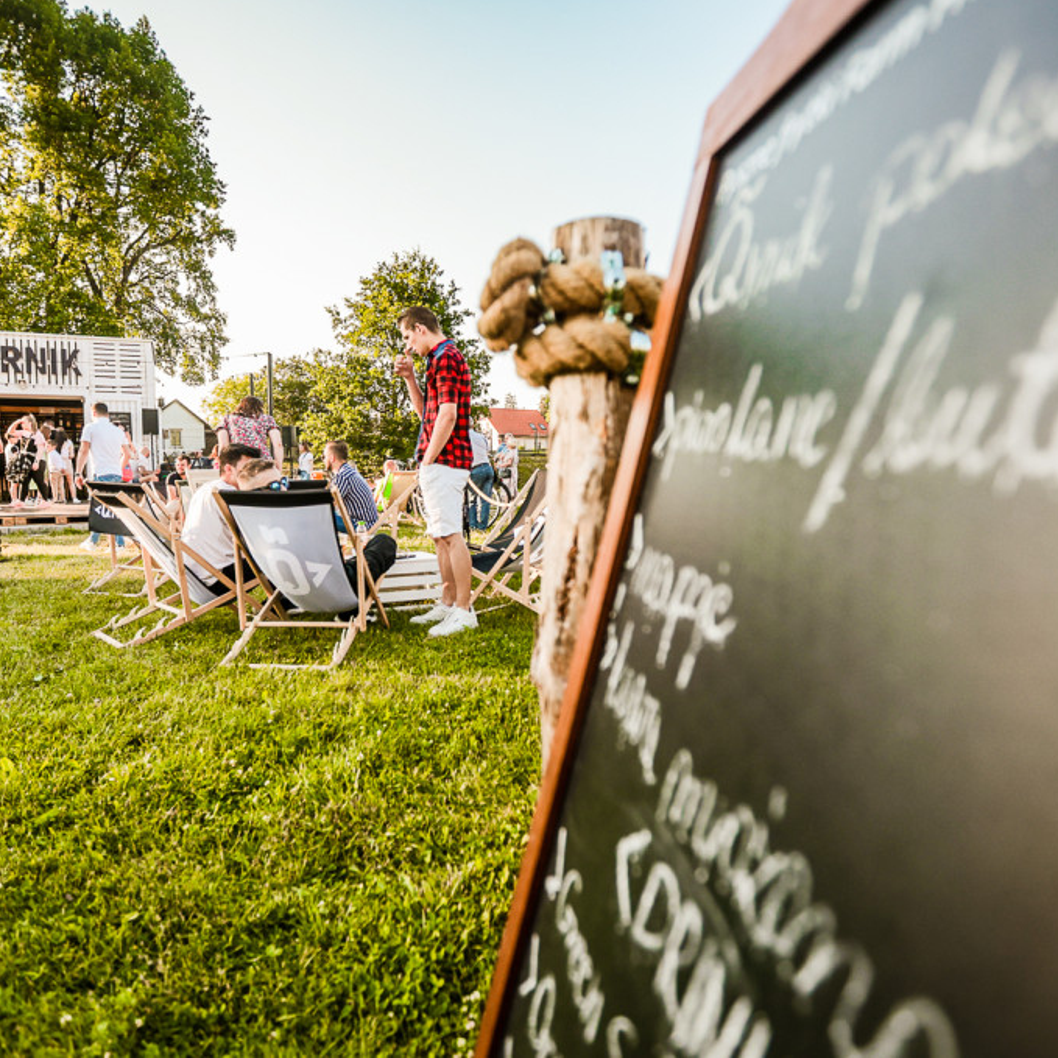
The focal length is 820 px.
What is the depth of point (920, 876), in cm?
95.0
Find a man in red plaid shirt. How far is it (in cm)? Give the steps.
Location: (441, 461)
Edges: (426, 309), (457, 631)
Size in pixels = √((457 - 426)² + (631 - 309)²) = 323 px
Actual size ≈ 174.2 cm
Distance from the camera = focal length · actual size / size in pixels = 820 · 174.2 / 323 = 442.2 cm
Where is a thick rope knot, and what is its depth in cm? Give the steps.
Location: (563, 313)
Edges: (479, 304), (652, 323)
Size in pixels = √((652 - 479)² + (323 - 304)²) = 174 px
Actual size ≈ 32.6 cm
Distance from the camera = focal length · actual size / size in pixels = 820 · 32.6 / 174 = 153.6 cm
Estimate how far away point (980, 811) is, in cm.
92.7
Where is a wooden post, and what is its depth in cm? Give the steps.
Location: (577, 480)
Edges: (543, 764), (610, 217)
Size in pixels = √((610 - 543)² + (764 - 217)²) = 551 px
Actual size ≈ 105.6 cm
Distance from the camera = focal length · actual size / size in pixels = 820 · 105.6 / 551 = 157.2 cm
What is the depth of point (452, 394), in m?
4.249
